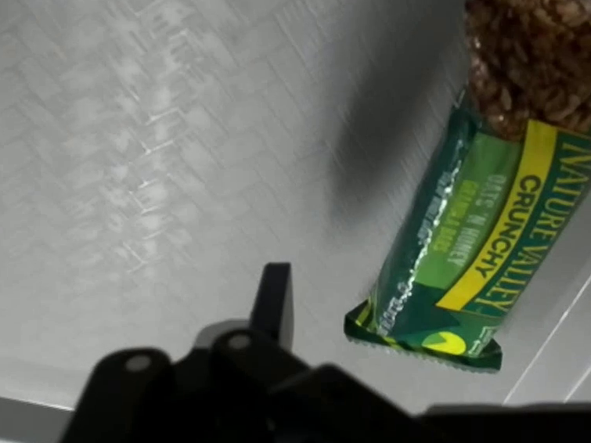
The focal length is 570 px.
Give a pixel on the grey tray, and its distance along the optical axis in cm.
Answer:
[66,177], 19.1 cm

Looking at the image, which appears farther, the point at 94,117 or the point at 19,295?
the point at 19,295

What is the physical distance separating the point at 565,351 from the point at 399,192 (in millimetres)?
93

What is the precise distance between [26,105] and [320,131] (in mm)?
88

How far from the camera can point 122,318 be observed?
22.8cm

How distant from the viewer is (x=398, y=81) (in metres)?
0.16

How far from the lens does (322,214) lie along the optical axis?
18.8cm

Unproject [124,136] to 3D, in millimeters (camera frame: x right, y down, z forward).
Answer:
(-52, -26, 180)

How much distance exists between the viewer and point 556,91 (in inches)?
5.22

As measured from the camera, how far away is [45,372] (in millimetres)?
254

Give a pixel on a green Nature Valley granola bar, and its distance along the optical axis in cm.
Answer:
(497, 208), 15.3 cm

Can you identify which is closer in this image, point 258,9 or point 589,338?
point 258,9

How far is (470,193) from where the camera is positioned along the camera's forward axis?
0.493 ft

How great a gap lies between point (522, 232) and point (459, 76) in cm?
4.7

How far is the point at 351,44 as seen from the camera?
6.06 inches

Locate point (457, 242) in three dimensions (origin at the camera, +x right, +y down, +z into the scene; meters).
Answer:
(0.047, 0.006, 0.161)

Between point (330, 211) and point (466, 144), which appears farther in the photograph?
point (330, 211)

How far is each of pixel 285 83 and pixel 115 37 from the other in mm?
48

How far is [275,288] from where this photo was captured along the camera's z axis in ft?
0.46
